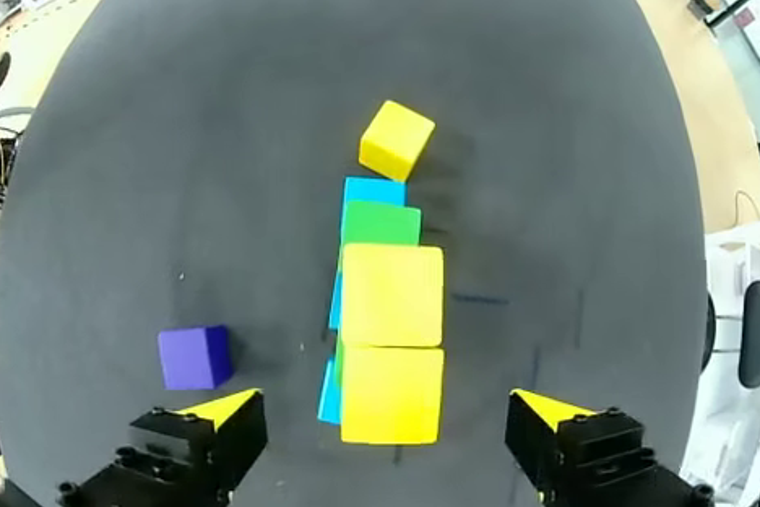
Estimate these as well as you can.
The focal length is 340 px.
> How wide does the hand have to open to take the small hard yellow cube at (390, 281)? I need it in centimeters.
3.0 cm
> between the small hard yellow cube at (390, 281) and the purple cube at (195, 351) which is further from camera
The purple cube
